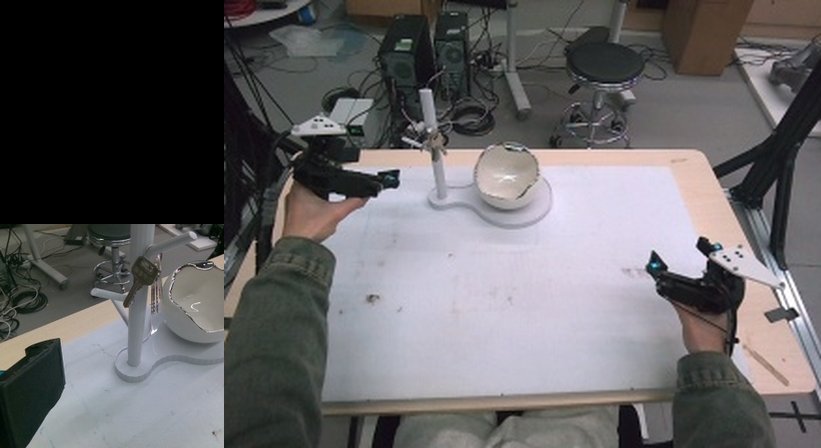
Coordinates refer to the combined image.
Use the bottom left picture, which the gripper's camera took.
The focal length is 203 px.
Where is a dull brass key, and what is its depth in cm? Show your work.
Position in the image: (142, 276)
Edges: (123, 303), (151, 261)
Apparent size = √((151 − 123)² + (303 − 261)²) = 50 px
Real size ≈ 4.9 cm
Distance from the camera = focal length × real size ÷ apparent size = 203 × 4.9 ÷ 50 = 19.9 cm
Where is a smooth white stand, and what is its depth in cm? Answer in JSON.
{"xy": [138, 308], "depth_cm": 22.4}
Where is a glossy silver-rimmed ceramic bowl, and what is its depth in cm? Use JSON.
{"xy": [204, 303], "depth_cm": 36.7}
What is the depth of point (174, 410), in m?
0.279
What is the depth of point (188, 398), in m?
0.293
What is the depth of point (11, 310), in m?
1.312
